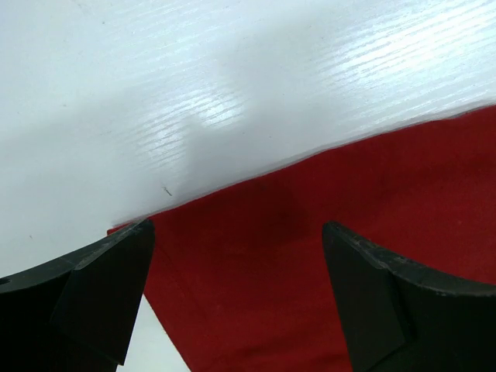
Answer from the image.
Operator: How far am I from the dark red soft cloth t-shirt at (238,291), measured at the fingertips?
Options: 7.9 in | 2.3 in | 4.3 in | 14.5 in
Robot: 2.3 in
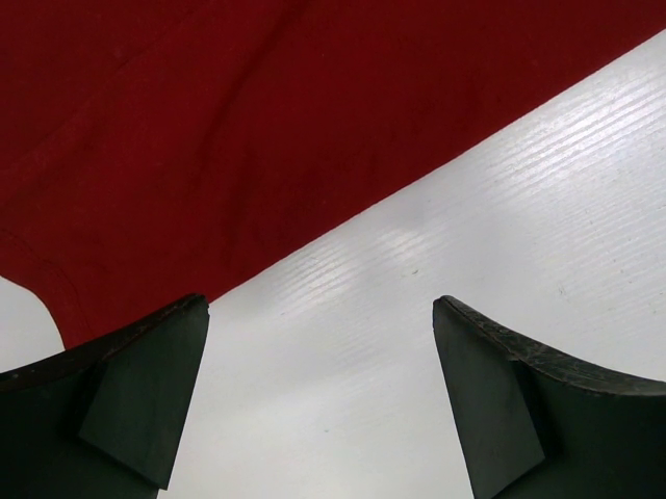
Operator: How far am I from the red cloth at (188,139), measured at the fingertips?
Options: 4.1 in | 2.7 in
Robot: 4.1 in
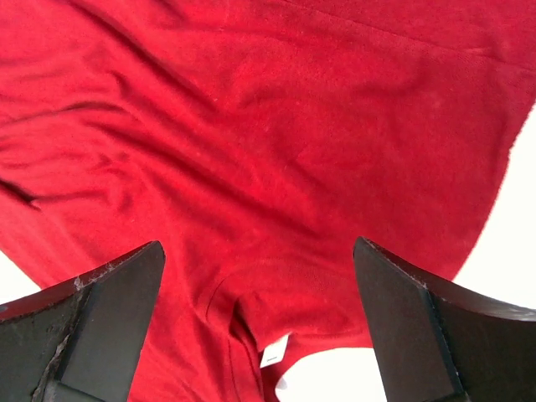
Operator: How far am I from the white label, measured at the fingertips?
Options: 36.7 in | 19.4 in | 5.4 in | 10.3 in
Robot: 5.4 in
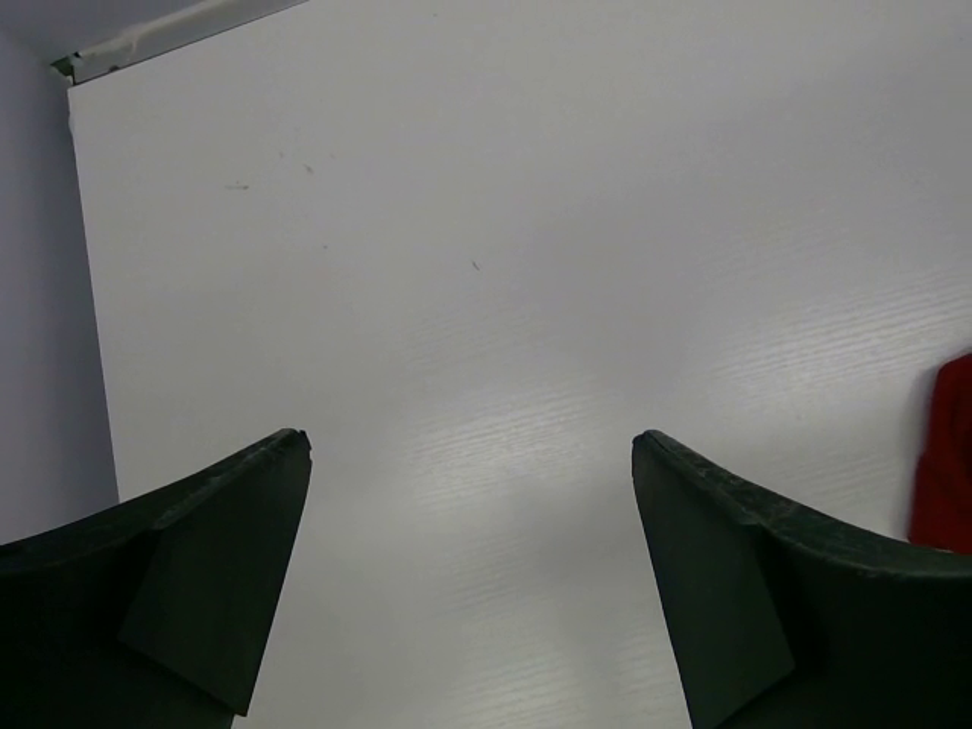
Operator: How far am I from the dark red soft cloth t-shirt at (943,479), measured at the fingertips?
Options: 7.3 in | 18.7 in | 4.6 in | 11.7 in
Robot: 11.7 in
